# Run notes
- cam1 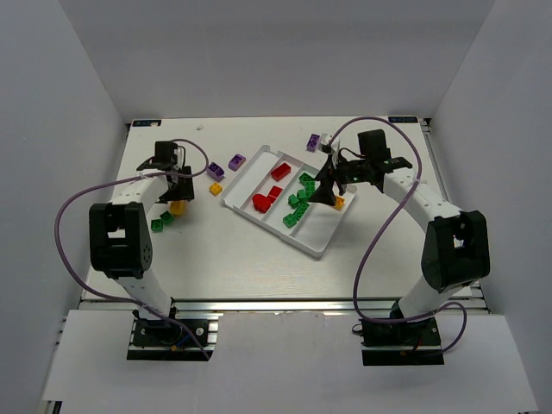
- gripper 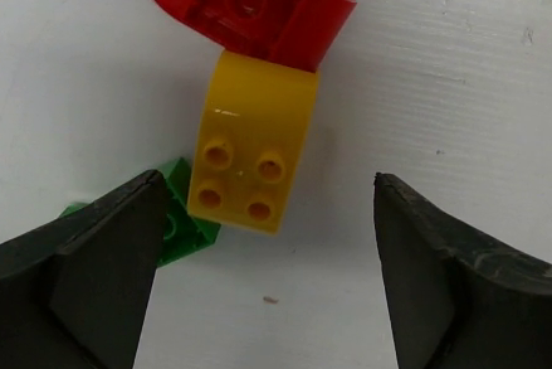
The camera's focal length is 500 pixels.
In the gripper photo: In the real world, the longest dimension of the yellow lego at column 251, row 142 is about 5.5 cm.
